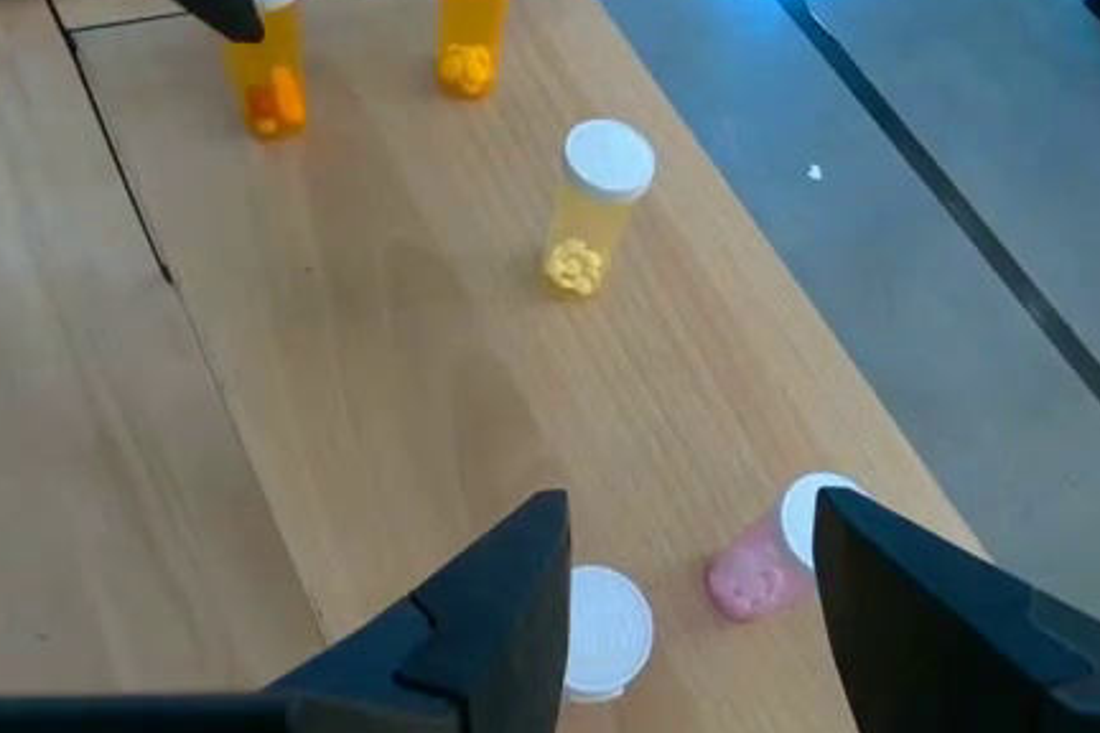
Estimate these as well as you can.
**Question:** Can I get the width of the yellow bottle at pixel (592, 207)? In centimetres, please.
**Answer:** 2.3 cm

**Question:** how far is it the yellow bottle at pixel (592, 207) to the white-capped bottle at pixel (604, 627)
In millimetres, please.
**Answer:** 122 mm

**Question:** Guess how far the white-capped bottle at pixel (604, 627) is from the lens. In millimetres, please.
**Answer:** 172 mm

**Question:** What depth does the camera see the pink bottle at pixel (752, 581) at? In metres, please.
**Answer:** 0.237 m

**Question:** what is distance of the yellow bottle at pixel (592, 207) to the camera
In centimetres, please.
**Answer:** 23.9 cm

